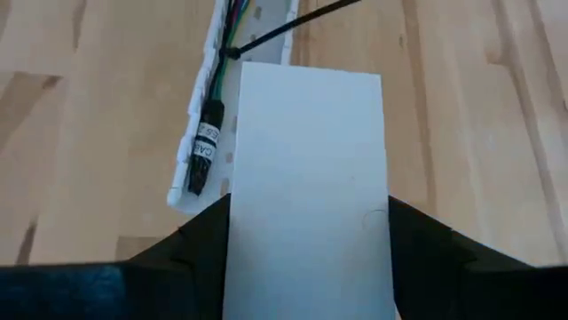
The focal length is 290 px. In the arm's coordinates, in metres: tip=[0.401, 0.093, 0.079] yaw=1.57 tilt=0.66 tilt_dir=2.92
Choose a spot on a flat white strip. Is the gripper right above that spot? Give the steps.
Flat white strip: at (305, 160)
Where the gripper would land: (312, 209)
Gap right in the picture ~ -0.008 m
Gap up in the picture ~ 0.012 m
Picture right, in the arm's axes = (cos(yaw), sin(yaw)) = (cos(1.57), sin(1.57)) = (0.001, 1.000)
Picture up, in the arm's axes = (-sin(yaw), cos(yaw)) = (-1.000, 0.001)
Move = gap right * picture right + gap up * picture up = -0.008 * (0.001, 1.000) + 0.012 * (-1.000, 0.001) = (-0.012, -0.008) m
Target = tip + move = (0.401, 0.093) + (-0.012, -0.008) = (0.389, 0.085) m
Distance to move = sqrt((-0.012)**2 + (-0.008)**2) = 0.014 m
Lined up (within 0.02 m)? 0.014 < 0.02, so yes
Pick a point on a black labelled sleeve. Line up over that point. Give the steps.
Black labelled sleeve: at (206, 141)
Where the gripper would land: (312, 209)
Gap right in the picture ~ -0.050 m
Gap up in the picture ~ 0.049 m
Picture right, in the arm's axes = (cos(yaw), sin(yaw)) = (cos(1.57), sin(1.57)) = (0.001, 1.000)
Picture up, in the arm's axes = (-sin(yaw), cos(yaw)) = (-1.000, 0.001)
Move = gap right * picture right + gap up * picture up = -0.050 * (0.001, 1.000) + 0.049 * (-1.000, 0.001) = (-0.049, -0.050) m
Target = tip + move = (0.401, 0.093) + (-0.049, -0.050) = (0.352, 0.043) m
Distance to move = sqrt((-0.049)**2 + (-0.050)**2) = 0.070 m
Lined up to begin with (within 0.02 m)? 0.070 >= 0.02, so no
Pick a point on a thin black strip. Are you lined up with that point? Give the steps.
Thin black strip: at (303, 20)
Where the gripper would land: (312, 209)
Gap right in the picture ~ 0.018 m (measured parallel to the ground, though from here the point appears left of the landing spot)
Gap up in the picture ~ 0.167 m
Picture right, in the arm's axes = (cos(yaw), sin(yaw)) = (cos(1.57), sin(1.57)) = (0.001, 1.000)
Picture up, in the arm's axes = (-sin(yaw), cos(yaw)) = (-1.000, 0.001)
Move = gap right * picture right + gap up * picture up = 0.018 * (0.001, 1.000) + 0.167 * (-1.000, 0.001) = (-0.167, 0.018) m
Target = tip + move = (0.401, 0.093) + (-0.167, 0.018) = (0.234, 0.111) m
Distance to move = sqrt((-0.167)**2 + 0.018**2) = 0.168 m
Lined up (within 0.02 m)? 0.168 >= 0.02, so no
